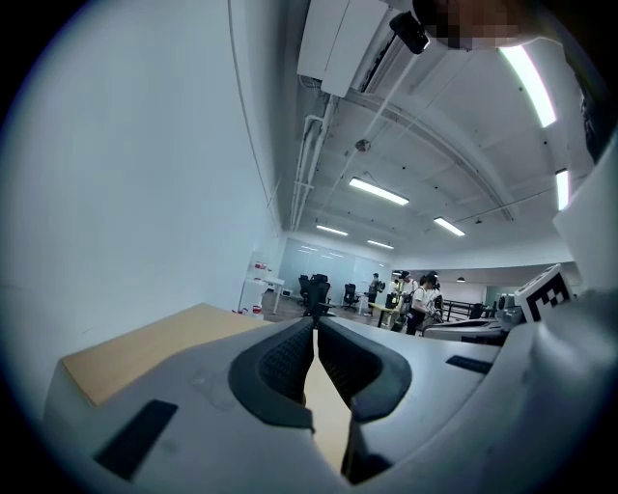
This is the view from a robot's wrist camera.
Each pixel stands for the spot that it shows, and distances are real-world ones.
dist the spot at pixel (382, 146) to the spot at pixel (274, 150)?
181 centimeters.
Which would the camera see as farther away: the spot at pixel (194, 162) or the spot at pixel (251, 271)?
The spot at pixel (251, 271).
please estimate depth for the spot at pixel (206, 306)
88 centimeters.
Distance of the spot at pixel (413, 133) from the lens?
146 centimeters.
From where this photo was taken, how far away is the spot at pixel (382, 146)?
205 centimeters.
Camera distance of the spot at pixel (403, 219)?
426 centimeters.
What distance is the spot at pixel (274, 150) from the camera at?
167 centimeters.
